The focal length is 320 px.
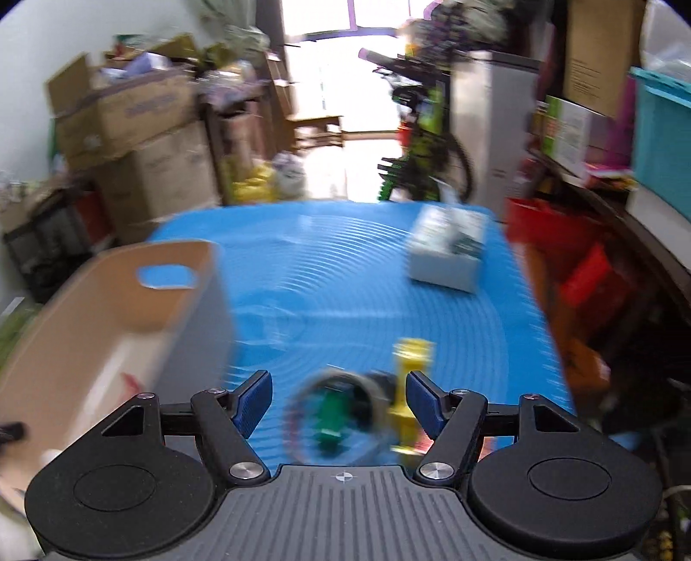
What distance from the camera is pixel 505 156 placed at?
114.9 centimetres

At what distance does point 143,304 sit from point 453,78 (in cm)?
192.7

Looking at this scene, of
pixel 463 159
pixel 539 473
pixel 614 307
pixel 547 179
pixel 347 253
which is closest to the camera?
pixel 539 473

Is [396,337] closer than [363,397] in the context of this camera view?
No

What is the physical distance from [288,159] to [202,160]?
74.5 cm

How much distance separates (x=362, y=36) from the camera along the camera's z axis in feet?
6.97

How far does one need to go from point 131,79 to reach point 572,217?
4.548 feet

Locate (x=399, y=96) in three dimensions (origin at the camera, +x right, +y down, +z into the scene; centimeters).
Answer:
(14.9, -57.1, 75.0)

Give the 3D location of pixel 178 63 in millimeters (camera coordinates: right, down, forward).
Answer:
(-605, -873, 816)

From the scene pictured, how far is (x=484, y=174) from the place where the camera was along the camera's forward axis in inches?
49.11

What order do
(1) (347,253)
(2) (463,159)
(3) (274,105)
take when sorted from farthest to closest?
(3) (274,105), (2) (463,159), (1) (347,253)

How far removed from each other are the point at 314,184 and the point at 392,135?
4.482 ft

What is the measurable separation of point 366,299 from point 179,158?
95.1 centimetres

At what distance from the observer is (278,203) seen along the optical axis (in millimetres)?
620

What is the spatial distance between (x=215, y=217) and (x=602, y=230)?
1037 mm

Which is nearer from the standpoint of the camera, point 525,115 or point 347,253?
point 347,253

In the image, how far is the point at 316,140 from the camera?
247.1 centimetres

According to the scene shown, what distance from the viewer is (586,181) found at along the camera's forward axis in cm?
61.6

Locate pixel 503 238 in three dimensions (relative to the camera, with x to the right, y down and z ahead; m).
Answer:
(0.254, -0.105, 0.468)

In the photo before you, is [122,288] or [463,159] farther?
[463,159]

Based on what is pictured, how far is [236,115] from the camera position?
133.1 cm

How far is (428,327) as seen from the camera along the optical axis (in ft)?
1.11

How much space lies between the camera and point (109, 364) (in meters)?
0.32
